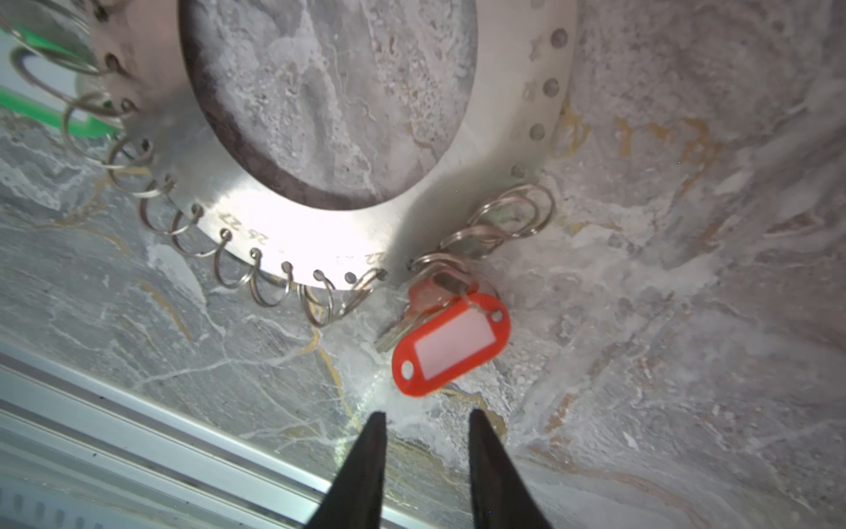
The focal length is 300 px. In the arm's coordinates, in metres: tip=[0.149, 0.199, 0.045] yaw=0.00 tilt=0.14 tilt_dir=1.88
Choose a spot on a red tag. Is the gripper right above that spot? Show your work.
Red tag: at (450, 343)
Where the gripper would land: (423, 399)
Error right in the picture ≈ 0.009 m
Error up in the picture ≈ 0.020 m
Picture right, in the arm's axes = (cos(yaw), sin(yaw)) = (cos(0.00), sin(0.00)) = (1.000, 0.000)
Picture up, in the arm's axes = (-sin(yaw), cos(yaw)) = (0.000, 1.000)
Move = error right · picture right + error up · picture up = 0.009 · (1.000, 0.000) + 0.020 · (0.000, 1.000) = (0.009, 0.020) m
Target = tip + move = (0.149, 0.199) + (0.009, 0.020) = (0.158, 0.219) m
Length of the move = √(0.009² + 0.020²) = 0.022 m
Lined up (within 0.02 m)? 0.022 ≥ 0.02, so no
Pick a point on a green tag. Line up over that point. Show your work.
Green tag: at (91, 129)
Where the gripper would land: (423, 399)
Error right in the picture ≈ -0.115 m
Error up in the picture ≈ 0.084 m
Picture right, in the arm's axes = (cos(yaw), sin(yaw)) = (cos(0.00), sin(0.00)) = (1.000, 0.000)
Picture up, in the arm's axes = (-sin(yaw), cos(yaw)) = (0.000, 1.000)
Move = error right · picture right + error up · picture up = -0.115 · (1.000, 0.000) + 0.084 · (0.000, 1.000) = (-0.115, 0.084) m
Target = tip + move = (0.149, 0.199) + (-0.115, 0.084) = (0.034, 0.283) m
Length of the move = √((-0.115)² + 0.084²) = 0.142 m
Lined up before moving (within 0.02 m)? 0.142 ≥ 0.02, so no
